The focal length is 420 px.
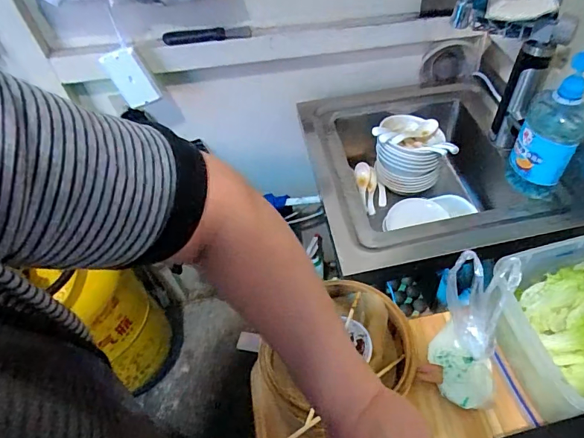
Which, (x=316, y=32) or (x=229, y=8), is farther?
(x=316, y=32)

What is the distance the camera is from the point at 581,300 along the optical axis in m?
0.548

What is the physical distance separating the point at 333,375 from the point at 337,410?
2.8 centimetres

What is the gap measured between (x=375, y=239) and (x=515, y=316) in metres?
0.288

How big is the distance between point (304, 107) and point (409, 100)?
0.874 ft

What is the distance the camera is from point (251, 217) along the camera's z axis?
1.007 ft

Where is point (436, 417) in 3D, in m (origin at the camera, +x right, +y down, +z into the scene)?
(0.185, 0.255, 0.502)

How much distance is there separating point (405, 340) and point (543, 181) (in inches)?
16.68

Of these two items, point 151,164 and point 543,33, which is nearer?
point 151,164

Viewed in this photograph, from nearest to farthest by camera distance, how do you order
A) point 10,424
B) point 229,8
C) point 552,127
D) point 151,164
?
point 10,424 < point 151,164 < point 552,127 < point 229,8

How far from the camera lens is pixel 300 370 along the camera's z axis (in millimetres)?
333

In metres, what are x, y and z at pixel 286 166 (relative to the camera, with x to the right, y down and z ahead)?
(-0.007, -0.136, 1.108)

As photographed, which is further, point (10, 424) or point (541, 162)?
point (541, 162)

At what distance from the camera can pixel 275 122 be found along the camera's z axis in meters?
1.063

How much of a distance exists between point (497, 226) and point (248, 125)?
672mm

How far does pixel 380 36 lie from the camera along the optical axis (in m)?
0.996

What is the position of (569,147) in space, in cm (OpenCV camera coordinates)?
(46.6, -12.0, 63.9)

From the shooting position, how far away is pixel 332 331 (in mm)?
325

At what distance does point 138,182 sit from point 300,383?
20.0cm

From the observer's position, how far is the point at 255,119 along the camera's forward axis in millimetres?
1089

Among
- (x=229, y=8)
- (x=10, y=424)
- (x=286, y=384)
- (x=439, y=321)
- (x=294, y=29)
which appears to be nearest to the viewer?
(x=10, y=424)

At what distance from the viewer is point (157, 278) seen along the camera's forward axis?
4.784 feet

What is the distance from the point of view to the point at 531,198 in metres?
0.722
